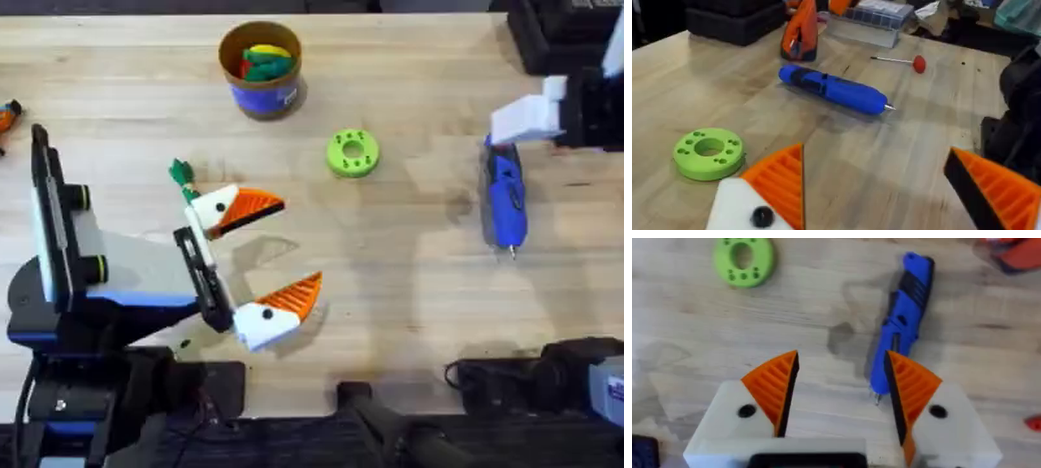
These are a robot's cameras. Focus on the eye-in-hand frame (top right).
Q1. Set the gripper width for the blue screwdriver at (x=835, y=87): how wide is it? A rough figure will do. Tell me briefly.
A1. I'd say 44 mm.

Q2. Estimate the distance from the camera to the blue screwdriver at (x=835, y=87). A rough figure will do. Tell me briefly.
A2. About 533 mm from the camera.

